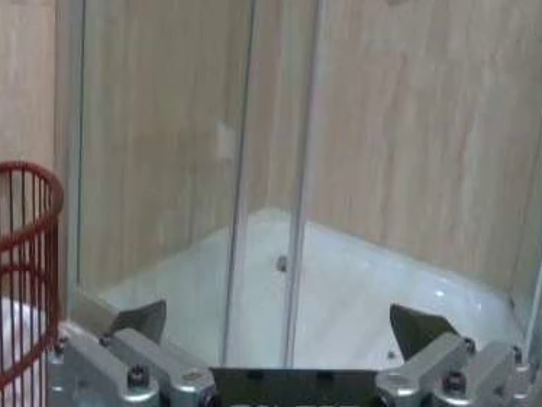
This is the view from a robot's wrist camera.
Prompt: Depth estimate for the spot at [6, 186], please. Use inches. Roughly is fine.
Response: 32 in.

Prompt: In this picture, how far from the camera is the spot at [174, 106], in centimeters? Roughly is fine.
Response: 77 cm.

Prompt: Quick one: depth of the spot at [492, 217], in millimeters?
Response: 1285 mm.

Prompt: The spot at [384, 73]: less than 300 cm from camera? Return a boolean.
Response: True

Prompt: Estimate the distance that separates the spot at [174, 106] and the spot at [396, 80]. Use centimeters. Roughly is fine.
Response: 80 cm.

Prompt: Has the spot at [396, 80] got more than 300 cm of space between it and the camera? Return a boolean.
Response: False

